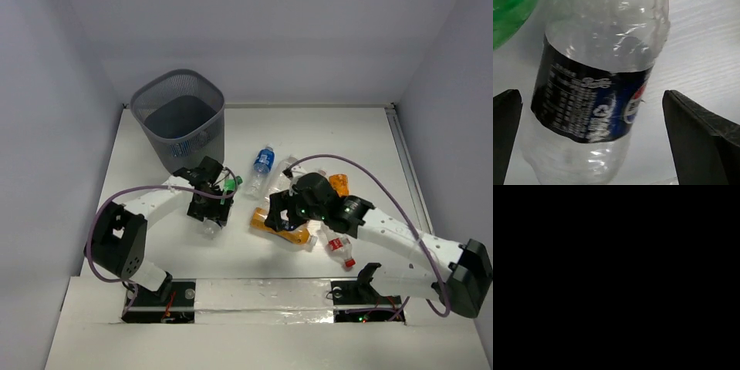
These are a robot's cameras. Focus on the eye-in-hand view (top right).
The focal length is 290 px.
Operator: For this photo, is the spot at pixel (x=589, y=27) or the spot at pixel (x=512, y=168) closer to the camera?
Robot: spot at pixel (x=589, y=27)
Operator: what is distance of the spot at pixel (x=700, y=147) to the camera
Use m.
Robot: 0.10
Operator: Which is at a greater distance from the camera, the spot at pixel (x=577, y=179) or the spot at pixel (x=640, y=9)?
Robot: spot at pixel (x=577, y=179)
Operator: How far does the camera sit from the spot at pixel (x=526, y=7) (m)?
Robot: 0.11
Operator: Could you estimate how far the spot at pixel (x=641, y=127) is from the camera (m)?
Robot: 0.24
